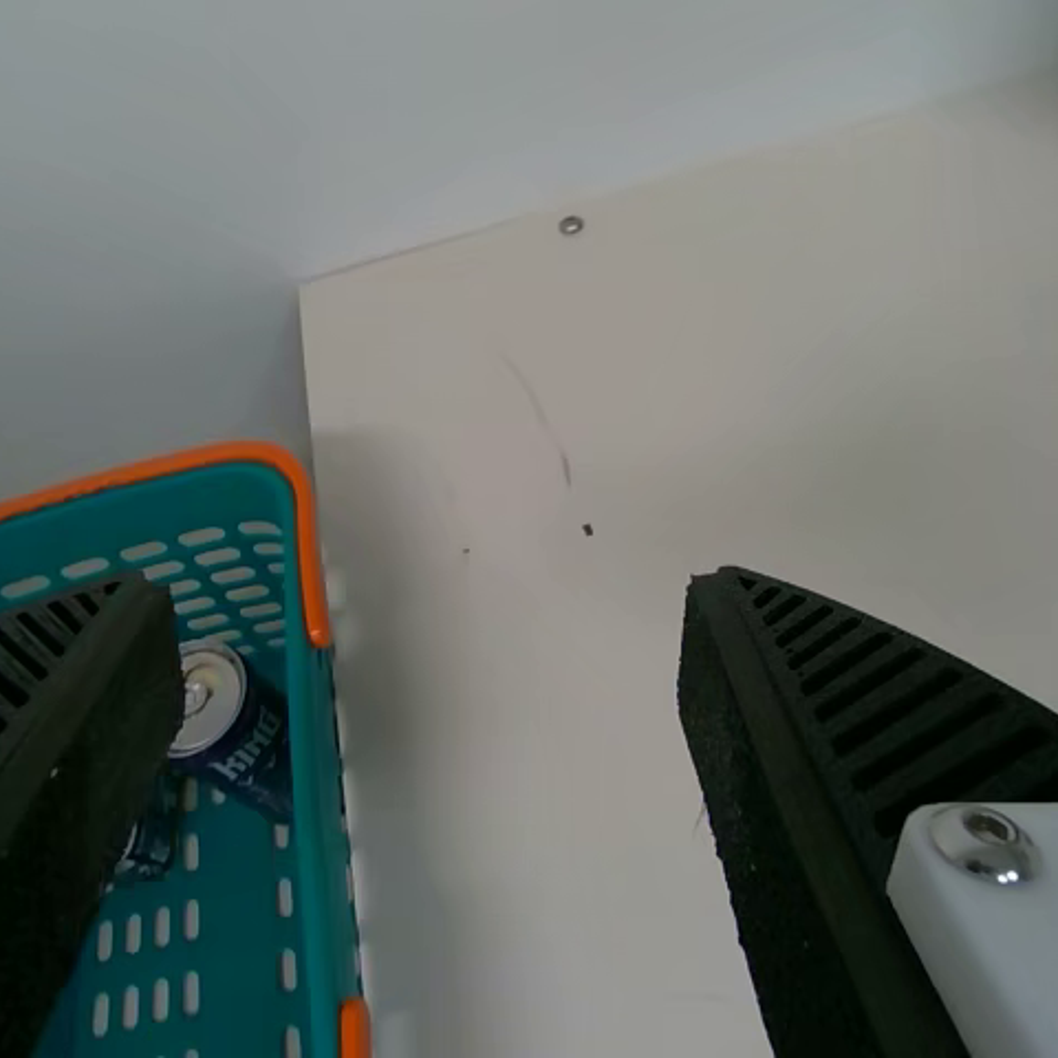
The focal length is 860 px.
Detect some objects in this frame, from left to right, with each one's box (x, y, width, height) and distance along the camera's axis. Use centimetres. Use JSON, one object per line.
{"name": "black object", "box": [112, 771, 71, 113], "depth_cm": 47.7}
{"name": "dark blue can", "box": [170, 639, 121, 183], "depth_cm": 37.5}

